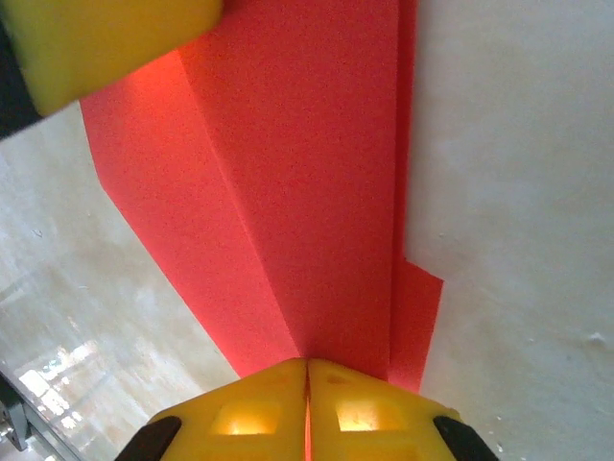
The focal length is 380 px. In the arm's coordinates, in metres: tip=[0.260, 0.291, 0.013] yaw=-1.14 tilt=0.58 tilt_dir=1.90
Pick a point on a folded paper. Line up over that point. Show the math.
Folded paper: pixel (307, 192)
Spot straight below the gripper: (317, 368)
Error right in the picture ≈ -0.001 m
Error up in the picture ≈ 0.047 m
Picture right, in the arm's axes = (cos(yaw), sin(yaw)) = (cos(-1.14), sin(-1.14)) = (0.418, -0.909)
Picture up, in the arm's axes = (-sin(yaw), cos(yaw)) = (0.909, 0.418)
Move = error right · picture right + error up · picture up = -0.001 · (0.418, -0.909) + 0.047 · (0.909, 0.418) = (0.042, 0.021) m
Target = tip + move = (0.260, 0.291) + (0.042, 0.021) = (0.302, 0.312) m
Distance to move = √(0.042² + 0.021²) = 0.047 m
Already lined up (within 0.02 m)? 0.047 ≥ 0.02, so no
